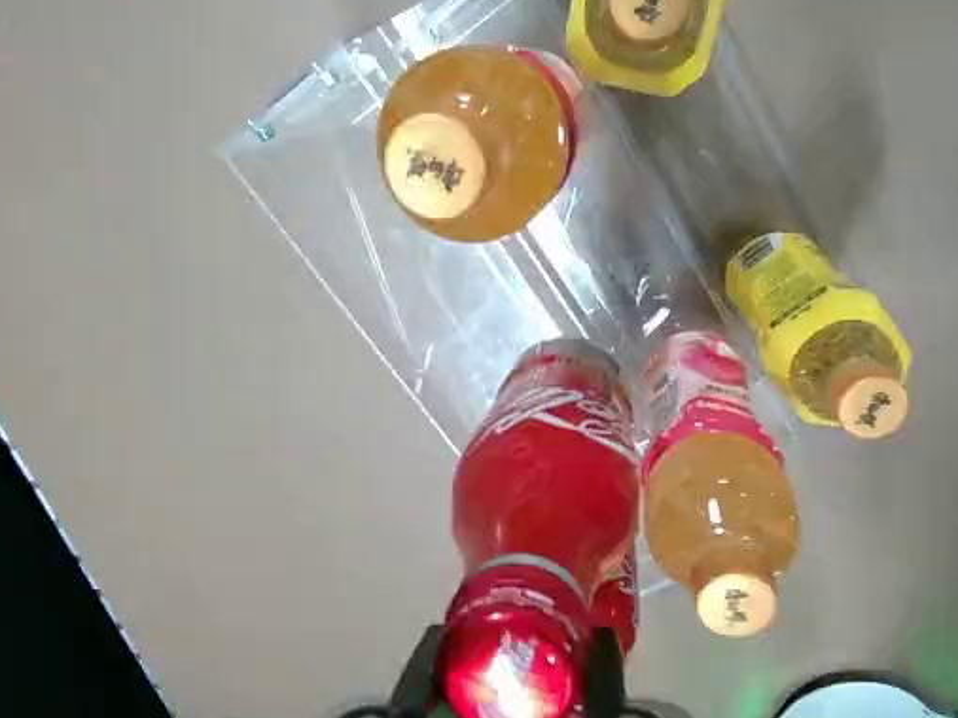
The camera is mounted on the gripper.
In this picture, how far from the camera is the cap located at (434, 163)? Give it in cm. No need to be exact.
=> It's about 20 cm away.
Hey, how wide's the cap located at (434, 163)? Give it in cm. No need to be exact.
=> I'd say 3 cm.
